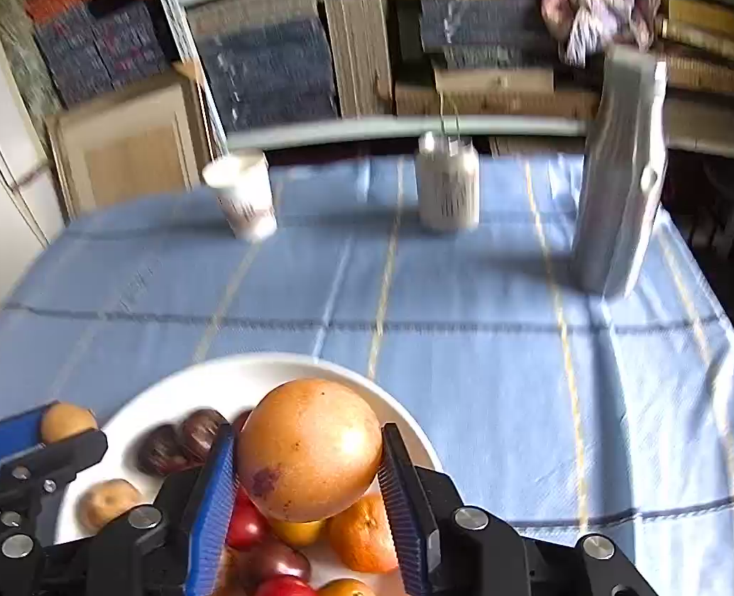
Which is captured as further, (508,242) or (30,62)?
(30,62)

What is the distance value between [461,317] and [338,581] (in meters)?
0.24

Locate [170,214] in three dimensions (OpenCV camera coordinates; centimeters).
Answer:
(-27.8, -12.3, 57.3)

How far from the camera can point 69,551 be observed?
58mm

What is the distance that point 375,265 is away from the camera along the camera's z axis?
1.406 feet

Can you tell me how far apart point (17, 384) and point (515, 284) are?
0.53 meters

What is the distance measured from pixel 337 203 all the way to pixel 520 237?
219 millimetres

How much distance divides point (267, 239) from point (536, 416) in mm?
345

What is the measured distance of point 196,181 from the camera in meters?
1.25

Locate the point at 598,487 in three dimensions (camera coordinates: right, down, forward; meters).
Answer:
(0.158, 0.120, 0.241)

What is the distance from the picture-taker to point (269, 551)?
200 mm

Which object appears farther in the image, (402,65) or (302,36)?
(402,65)

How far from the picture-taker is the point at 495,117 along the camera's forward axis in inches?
45.91

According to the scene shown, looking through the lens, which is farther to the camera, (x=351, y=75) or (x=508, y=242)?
(x=351, y=75)

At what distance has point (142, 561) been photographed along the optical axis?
5.8 cm

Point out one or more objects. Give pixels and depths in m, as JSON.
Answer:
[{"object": "orange", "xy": [311, 448], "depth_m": 0.102}]

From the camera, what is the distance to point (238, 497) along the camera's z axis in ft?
0.78

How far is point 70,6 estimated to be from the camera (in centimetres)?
100.3
